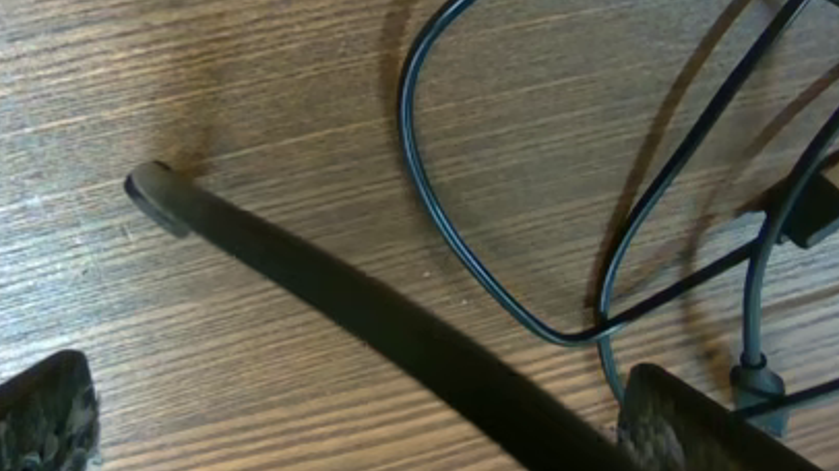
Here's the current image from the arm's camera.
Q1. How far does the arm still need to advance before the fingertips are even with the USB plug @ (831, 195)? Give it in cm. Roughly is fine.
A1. 8 cm

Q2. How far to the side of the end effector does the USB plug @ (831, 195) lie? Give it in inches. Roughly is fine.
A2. 5 in right

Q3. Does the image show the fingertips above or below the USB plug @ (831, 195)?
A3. below

